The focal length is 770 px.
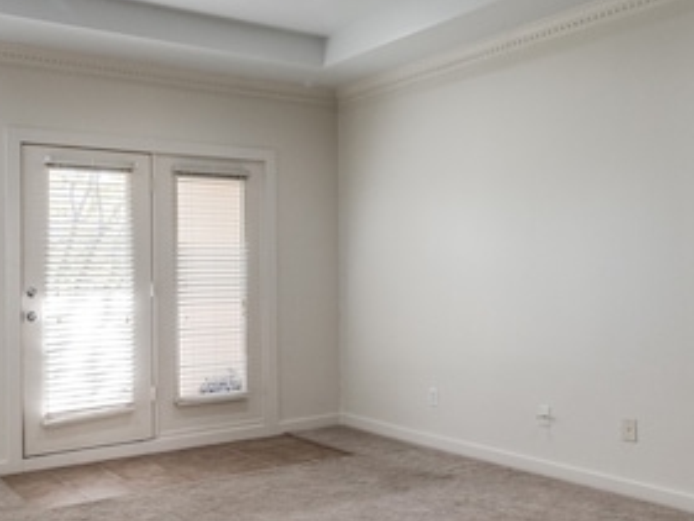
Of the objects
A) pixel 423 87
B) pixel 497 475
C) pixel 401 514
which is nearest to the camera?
pixel 401 514

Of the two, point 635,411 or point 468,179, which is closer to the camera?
point 635,411

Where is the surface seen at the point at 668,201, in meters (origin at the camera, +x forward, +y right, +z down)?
(4.16, 1.64, -0.30)

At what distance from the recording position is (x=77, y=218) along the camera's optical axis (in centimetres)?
496

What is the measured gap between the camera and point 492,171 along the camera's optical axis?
5.08 m

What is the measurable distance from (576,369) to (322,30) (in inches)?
110

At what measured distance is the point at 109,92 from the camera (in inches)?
202

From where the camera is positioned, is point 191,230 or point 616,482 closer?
point 616,482

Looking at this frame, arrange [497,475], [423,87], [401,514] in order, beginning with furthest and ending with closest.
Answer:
[423,87] → [497,475] → [401,514]

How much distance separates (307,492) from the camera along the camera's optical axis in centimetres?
429

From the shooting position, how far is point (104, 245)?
5066 millimetres

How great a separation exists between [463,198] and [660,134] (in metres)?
1.38

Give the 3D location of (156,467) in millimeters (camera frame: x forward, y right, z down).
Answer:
(4834, -1242, 1347)

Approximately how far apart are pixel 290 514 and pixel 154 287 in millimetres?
2082

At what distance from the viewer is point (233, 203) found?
5.72 metres

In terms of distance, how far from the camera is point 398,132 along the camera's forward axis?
5.75 m

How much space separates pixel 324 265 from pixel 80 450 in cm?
237

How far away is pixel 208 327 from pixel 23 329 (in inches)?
52.9

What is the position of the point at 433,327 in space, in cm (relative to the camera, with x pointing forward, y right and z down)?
(545, 59, 47)

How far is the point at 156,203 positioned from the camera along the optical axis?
5306mm

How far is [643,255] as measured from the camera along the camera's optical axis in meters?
4.26

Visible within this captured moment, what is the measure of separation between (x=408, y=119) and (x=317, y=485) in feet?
8.88

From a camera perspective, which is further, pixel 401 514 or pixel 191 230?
pixel 191 230
